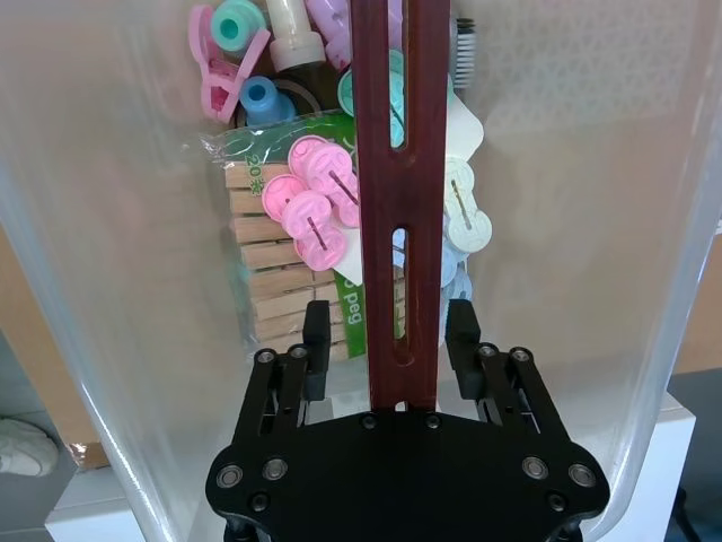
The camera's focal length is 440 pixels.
closest to lens, the surface at (267,512) or the surface at (529,201): The surface at (267,512).
closest to lens, the handle at (401,171) or the surface at (240,277): The handle at (401,171).
closest to lens, the surface at (651,494) or the surface at (555,490): The surface at (555,490).
